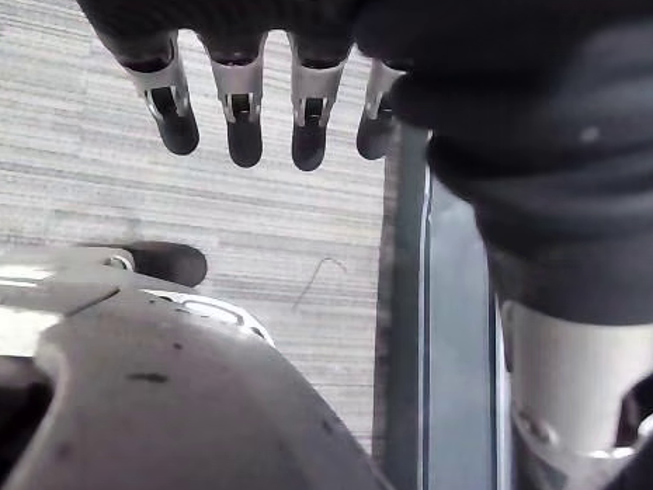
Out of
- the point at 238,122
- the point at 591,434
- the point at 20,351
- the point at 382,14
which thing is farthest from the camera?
the point at 238,122

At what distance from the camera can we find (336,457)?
0.10 meters

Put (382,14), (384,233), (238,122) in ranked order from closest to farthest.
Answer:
(382,14), (238,122), (384,233)

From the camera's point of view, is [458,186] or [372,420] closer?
[458,186]

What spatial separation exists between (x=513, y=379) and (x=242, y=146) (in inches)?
5.64

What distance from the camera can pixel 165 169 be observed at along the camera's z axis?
0.53m

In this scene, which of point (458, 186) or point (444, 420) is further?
point (444, 420)

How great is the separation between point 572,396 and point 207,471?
0.224ft

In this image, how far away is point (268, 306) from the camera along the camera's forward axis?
0.56 m

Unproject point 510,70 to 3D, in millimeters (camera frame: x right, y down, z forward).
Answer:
(22, -21, 55)

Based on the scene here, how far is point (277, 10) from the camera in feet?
0.29

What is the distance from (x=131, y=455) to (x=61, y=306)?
5.5 cm

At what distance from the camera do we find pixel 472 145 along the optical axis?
6.4cm

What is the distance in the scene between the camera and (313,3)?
0.08 metres

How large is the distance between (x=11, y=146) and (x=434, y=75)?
1.862 feet

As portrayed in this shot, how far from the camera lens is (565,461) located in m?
0.09

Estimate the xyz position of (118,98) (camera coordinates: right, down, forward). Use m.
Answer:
(-0.261, -0.183, 0.519)

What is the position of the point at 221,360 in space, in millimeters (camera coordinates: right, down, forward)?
(-33, 36, 129)

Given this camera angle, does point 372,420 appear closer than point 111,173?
No

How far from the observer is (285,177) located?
59.2 centimetres

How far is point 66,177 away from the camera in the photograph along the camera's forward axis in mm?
490

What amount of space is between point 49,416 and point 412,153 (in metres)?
0.56

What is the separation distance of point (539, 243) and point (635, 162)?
15 millimetres
